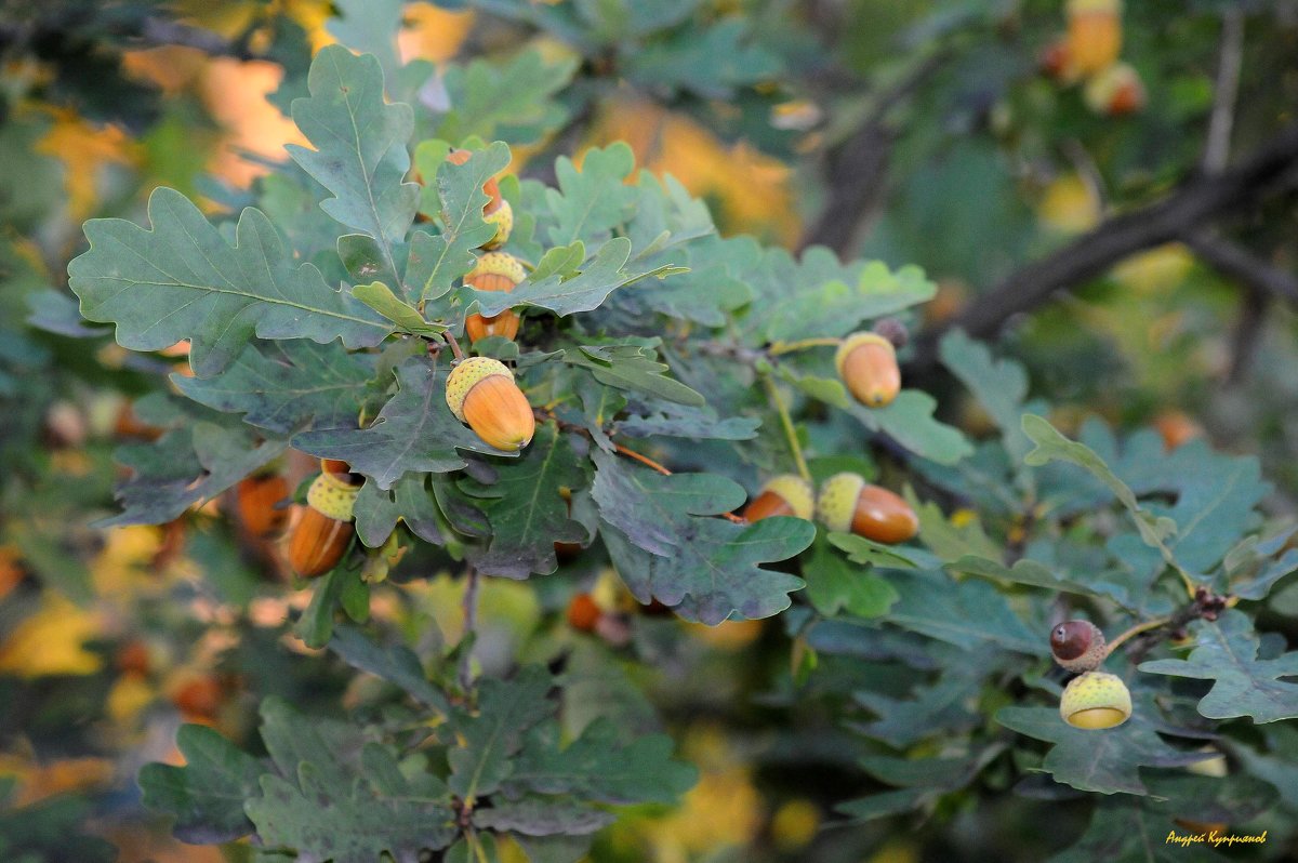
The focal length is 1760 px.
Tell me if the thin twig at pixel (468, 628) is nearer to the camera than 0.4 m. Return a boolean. false
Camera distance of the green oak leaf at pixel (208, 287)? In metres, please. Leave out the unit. 0.433
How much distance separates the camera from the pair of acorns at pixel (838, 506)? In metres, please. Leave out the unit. 0.500
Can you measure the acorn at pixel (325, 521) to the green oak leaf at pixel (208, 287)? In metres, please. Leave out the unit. 0.072
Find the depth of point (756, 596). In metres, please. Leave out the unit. 0.444
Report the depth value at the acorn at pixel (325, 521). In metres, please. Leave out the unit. 0.466
